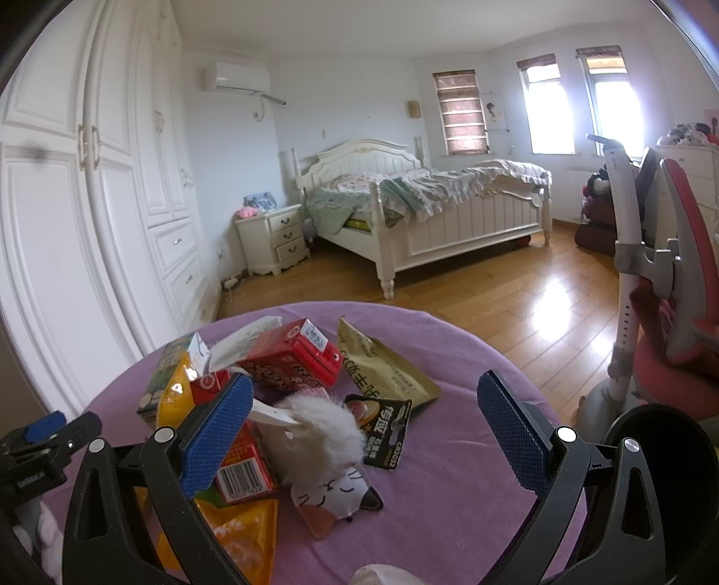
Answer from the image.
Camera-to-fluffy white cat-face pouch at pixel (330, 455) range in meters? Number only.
0.15
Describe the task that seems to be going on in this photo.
A gripper seems to be about to pick up or sort items from a cluttered pile on a table.
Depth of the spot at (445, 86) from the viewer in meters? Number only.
3.18
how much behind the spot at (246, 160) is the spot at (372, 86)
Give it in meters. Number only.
0.50
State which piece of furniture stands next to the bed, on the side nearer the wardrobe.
A white nightstand with drawers stands next to the bed.
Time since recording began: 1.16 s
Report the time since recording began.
The time since recording began is 1.16 s.
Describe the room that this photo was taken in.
It is a bedroom with a wooden floor, white walls and white furniture.
